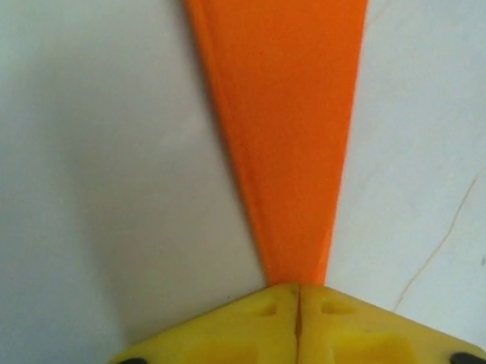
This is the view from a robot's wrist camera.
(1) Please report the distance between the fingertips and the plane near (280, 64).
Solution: 5 centimeters.
